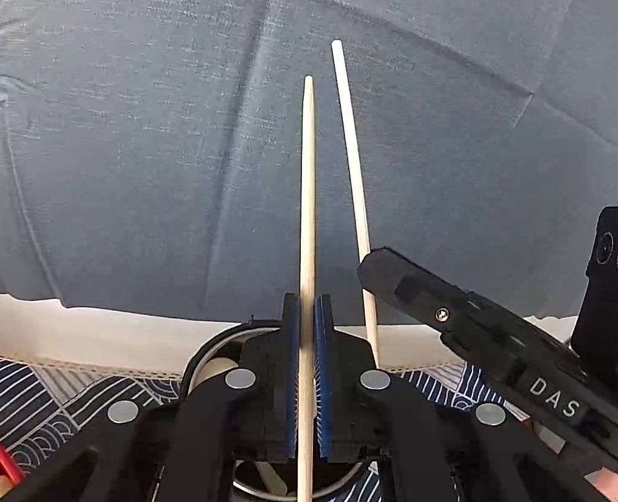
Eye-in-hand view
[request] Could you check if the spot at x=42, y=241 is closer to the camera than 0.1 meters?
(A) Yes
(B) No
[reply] B
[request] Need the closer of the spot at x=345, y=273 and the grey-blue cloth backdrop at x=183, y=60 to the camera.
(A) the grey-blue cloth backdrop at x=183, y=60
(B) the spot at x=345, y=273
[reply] A
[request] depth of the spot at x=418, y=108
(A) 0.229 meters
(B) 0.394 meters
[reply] A
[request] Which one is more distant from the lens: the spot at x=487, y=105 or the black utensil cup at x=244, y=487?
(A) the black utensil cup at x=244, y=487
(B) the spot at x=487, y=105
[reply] B
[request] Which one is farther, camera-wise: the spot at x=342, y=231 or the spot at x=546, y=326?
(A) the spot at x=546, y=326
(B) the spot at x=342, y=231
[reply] A
